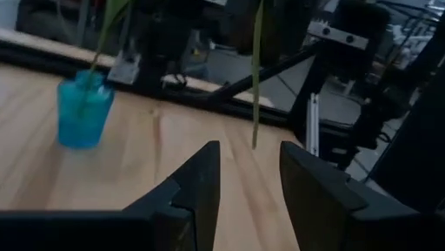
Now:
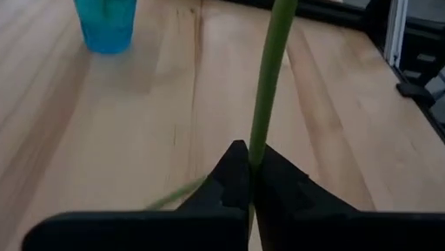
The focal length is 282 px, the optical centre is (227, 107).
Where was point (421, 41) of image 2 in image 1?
[333, 138]
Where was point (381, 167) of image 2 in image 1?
hidden
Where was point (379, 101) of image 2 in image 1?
hidden
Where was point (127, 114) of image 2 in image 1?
[97, 201]
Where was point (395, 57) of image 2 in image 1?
[315, 150]
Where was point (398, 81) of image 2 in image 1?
hidden
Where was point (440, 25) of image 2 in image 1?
[344, 126]
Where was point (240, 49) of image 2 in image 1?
[192, 144]
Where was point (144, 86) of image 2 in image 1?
[112, 177]
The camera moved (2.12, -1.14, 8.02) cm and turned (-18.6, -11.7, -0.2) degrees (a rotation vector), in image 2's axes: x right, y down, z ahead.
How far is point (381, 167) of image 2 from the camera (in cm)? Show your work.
In image 1: hidden, so can't triangulate
Depth ~ 31.0 cm
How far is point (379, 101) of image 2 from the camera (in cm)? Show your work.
In image 1: hidden, so can't triangulate
Depth ~ 40.1 cm
